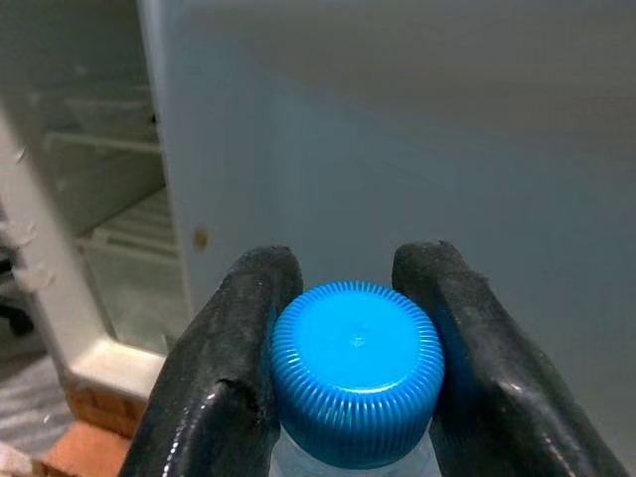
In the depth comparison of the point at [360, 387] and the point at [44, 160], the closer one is the point at [360, 387].
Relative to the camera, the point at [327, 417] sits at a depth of 6cm.
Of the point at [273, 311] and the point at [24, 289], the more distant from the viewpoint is the point at [24, 289].
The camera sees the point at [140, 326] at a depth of 74cm.
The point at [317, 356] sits 7cm from the camera.
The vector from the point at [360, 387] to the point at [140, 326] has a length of 77cm.
